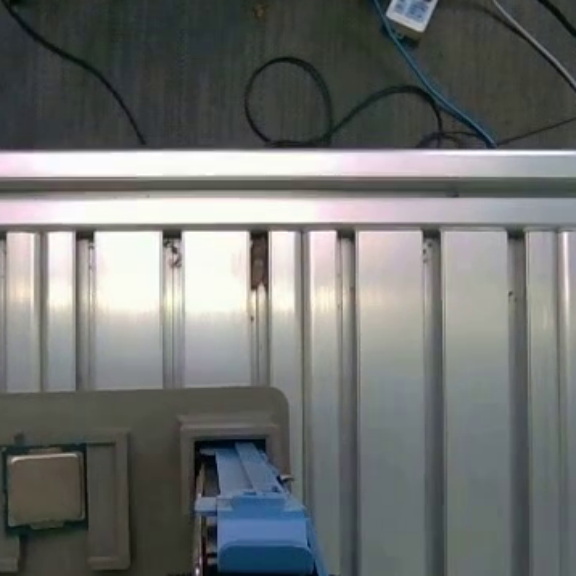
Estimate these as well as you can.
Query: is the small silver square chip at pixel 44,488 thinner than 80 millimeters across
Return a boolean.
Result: True
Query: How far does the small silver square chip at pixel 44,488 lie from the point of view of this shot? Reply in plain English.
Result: Relative to the camera, the small silver square chip at pixel 44,488 sits at a depth of 273 millimeters.
